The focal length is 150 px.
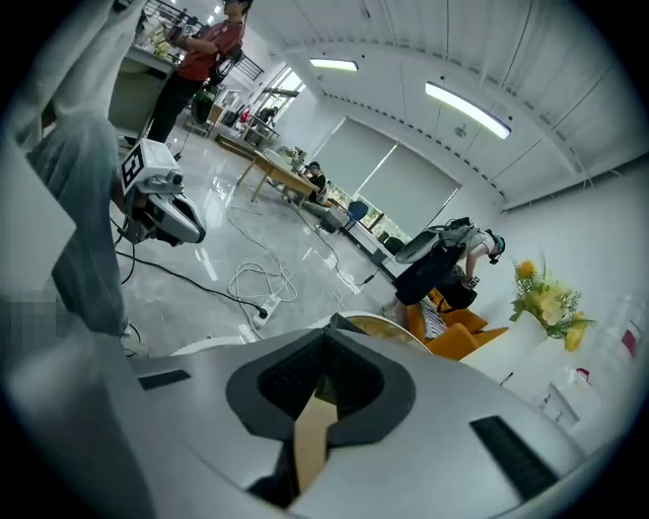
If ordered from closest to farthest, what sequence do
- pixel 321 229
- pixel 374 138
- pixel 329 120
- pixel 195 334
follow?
1. pixel 195 334
2. pixel 321 229
3. pixel 374 138
4. pixel 329 120

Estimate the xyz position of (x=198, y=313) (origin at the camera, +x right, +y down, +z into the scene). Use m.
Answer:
(-0.462, 0.215, 0.442)

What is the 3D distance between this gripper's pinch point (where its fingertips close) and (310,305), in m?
0.845

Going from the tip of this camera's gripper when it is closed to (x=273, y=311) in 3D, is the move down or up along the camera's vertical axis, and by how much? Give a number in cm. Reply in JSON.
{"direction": "down", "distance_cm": 20.5}

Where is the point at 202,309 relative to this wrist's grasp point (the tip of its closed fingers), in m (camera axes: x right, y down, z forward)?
(-0.452, 0.153, 0.357)

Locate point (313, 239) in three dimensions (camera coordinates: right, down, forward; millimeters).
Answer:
(-152, -181, 1879)

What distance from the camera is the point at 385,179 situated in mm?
3266

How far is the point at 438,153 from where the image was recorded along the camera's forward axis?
252.4 cm

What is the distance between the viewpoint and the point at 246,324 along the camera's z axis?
548 millimetres

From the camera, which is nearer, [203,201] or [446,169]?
[203,201]

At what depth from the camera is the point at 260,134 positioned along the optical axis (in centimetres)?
399.1

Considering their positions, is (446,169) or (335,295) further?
(446,169)

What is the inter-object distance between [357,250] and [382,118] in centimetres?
337.6

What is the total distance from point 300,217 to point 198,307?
6.433ft

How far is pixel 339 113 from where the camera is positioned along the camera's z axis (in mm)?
3555

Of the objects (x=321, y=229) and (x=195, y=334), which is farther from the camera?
(x=321, y=229)

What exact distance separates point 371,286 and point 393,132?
364.8cm

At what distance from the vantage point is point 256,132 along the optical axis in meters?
3.860

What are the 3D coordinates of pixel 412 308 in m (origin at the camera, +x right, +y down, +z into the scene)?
(0.913, 0.578, 1.466)

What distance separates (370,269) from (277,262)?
1.927 metres

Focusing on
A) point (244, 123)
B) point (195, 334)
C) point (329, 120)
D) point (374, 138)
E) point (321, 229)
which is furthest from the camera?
point (244, 123)

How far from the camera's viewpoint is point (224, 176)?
5.080ft

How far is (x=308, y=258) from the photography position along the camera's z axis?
4.518 feet

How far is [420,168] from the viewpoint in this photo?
2.899 metres

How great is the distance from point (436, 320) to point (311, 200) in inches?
112.96

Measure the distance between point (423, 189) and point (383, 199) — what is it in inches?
36.06

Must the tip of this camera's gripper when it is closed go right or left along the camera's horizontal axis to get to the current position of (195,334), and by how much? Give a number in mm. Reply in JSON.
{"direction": "left", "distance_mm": 427}
